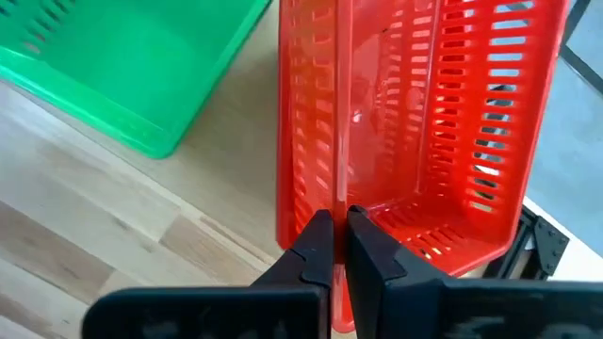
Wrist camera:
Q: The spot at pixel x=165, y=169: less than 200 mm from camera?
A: no
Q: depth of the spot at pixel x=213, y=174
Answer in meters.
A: About 0.35 m from the camera.
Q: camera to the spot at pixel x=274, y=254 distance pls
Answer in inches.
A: That's 14 in.
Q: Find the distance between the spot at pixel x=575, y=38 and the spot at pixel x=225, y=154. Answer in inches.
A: Looks like 79 in.
